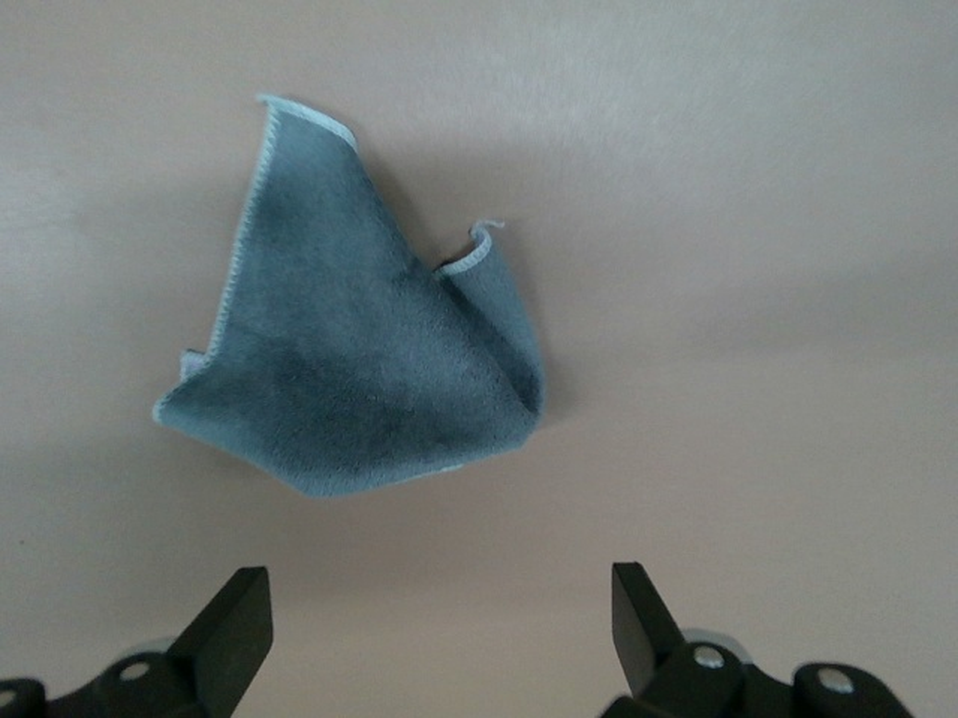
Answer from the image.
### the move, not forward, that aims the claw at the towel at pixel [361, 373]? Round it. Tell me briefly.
About 0.05 m to the left and 0.04 m up.

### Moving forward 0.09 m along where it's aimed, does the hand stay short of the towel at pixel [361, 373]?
yes

